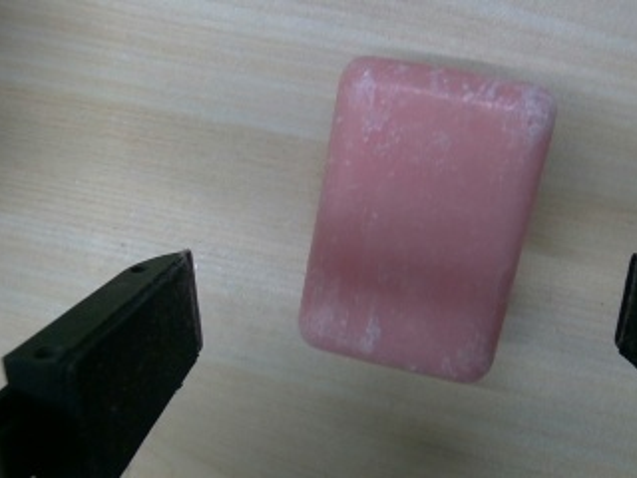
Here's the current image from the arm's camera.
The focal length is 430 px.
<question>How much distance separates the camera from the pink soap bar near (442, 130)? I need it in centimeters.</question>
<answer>Roughly 9.9 cm</answer>
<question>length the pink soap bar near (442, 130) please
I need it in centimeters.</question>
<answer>Roughly 7.3 cm</answer>
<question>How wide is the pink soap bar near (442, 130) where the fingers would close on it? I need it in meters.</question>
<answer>Roughly 0.049 m</answer>
